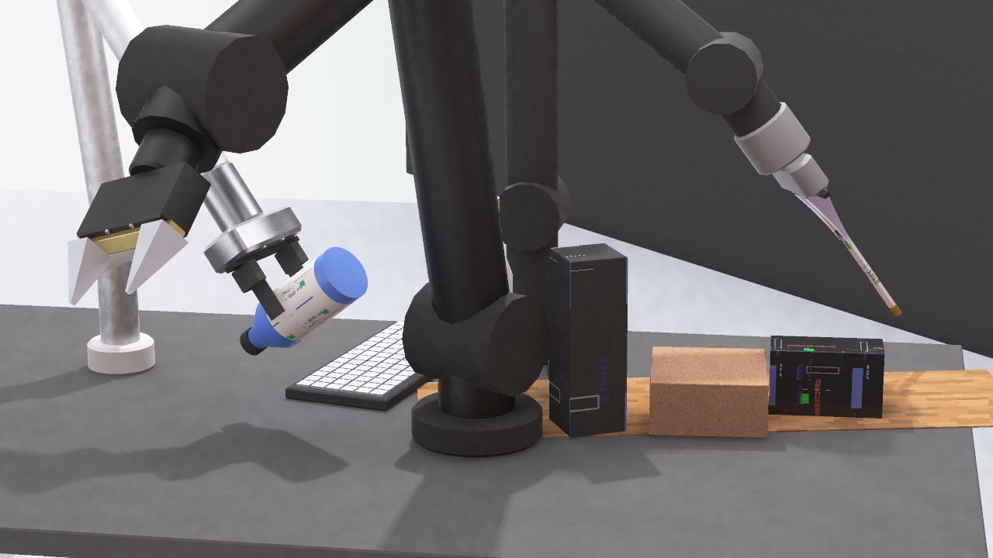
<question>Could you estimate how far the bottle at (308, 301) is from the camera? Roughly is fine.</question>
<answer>2.3 m</answer>
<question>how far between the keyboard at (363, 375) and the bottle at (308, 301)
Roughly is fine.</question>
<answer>0.2 m</answer>
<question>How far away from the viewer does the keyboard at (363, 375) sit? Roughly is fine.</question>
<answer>2.5 m</answer>
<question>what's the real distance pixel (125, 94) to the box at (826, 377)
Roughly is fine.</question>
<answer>0.9 m</answer>
